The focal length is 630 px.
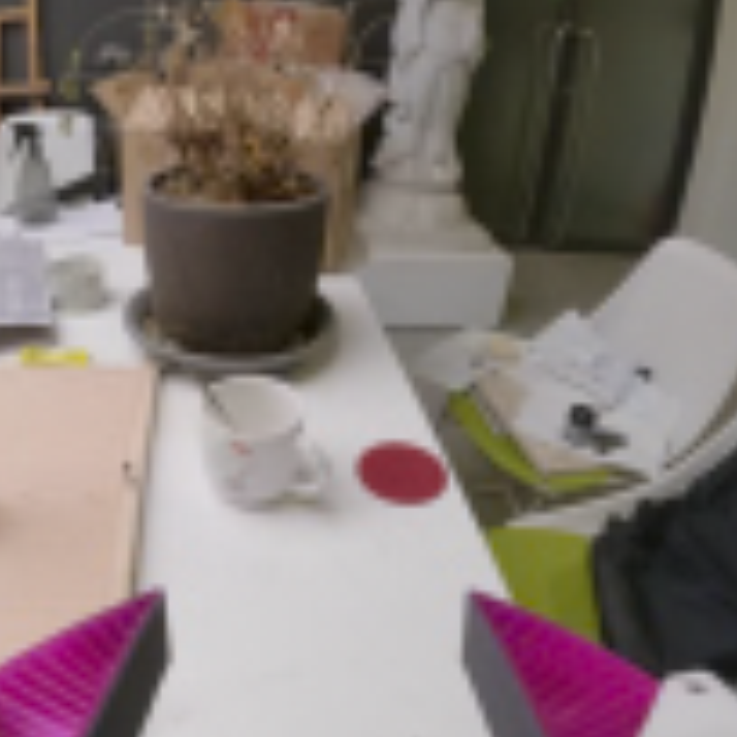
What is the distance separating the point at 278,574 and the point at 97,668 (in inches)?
15.59

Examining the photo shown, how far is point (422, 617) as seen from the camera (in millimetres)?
469

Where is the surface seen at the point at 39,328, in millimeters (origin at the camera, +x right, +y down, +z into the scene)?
(-437, -53, 762)

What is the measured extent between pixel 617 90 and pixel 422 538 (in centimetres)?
343.2

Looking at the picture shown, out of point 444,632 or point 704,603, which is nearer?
point 444,632

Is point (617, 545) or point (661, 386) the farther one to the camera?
point (661, 386)

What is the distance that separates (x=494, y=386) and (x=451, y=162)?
152.5 centimetres

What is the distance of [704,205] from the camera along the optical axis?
3.564 m

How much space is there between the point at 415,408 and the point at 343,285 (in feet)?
1.093

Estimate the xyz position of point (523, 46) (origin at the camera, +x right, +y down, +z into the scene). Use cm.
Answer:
(83.4, -166.3, 291.7)

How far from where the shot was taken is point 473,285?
100.03 inches

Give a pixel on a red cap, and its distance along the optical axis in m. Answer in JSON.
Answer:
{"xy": [401, 473], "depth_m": 0.617}

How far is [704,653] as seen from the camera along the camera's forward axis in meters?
0.676

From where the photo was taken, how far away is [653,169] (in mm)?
3512

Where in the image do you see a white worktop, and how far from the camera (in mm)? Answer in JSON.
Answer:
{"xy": [270, 646], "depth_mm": 428}

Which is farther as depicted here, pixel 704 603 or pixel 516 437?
pixel 516 437

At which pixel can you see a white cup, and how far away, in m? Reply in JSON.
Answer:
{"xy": [263, 444], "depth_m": 0.501}

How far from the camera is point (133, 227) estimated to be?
1.016 m

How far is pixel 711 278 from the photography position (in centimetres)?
119.2

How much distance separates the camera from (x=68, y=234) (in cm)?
106.3
